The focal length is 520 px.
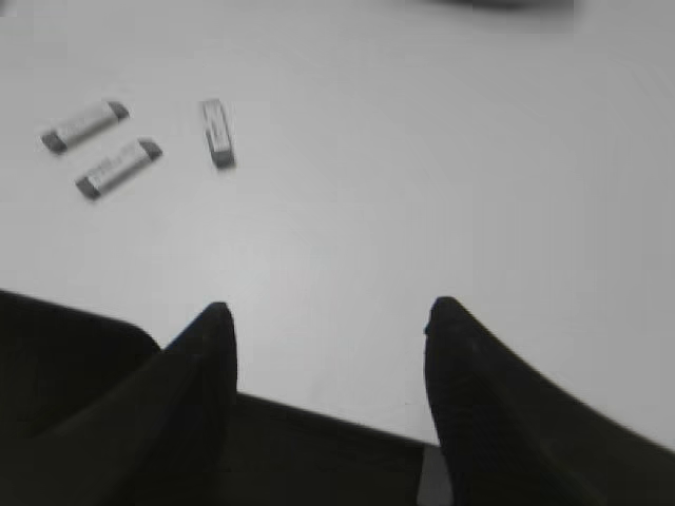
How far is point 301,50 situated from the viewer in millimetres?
425

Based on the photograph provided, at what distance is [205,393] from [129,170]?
30.6 cm

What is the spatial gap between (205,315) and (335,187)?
0.873 ft

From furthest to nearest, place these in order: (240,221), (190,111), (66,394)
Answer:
(190,111) > (240,221) > (66,394)

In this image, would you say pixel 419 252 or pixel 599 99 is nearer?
pixel 419 252

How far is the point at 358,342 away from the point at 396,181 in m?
0.120

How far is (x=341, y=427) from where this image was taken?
0.299 m

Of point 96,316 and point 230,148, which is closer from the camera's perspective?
point 96,316

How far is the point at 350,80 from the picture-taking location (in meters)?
0.412

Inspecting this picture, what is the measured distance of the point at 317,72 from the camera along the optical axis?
415 millimetres

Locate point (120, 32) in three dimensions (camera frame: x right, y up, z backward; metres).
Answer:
(-0.180, 0.166, -0.430)

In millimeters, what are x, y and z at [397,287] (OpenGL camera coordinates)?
(37, -35, -334)

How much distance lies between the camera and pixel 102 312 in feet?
1.071

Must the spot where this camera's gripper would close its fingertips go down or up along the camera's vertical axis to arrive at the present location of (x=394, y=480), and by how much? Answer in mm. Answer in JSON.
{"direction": "down", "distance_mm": 111}

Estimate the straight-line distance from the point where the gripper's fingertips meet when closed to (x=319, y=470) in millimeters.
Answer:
198

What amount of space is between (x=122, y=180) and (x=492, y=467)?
345 mm

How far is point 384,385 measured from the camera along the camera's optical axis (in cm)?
30.6

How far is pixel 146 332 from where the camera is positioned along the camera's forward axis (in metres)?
0.321

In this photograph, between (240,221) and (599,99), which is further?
(599,99)

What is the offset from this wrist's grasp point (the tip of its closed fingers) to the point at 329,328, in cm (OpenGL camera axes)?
(-0.5, -3.4, -20.1)

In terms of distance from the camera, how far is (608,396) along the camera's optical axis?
304mm

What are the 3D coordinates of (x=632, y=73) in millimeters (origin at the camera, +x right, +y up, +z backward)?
(234, 128, -418)

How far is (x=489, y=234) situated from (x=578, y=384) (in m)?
0.106

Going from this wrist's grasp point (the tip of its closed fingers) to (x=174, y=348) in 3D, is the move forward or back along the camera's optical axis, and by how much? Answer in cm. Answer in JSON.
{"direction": "back", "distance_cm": 2.7}

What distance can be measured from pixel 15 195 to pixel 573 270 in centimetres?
38.2

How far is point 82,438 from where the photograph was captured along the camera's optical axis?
2.69 inches

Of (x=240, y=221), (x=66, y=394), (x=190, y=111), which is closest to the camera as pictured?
(x=66, y=394)
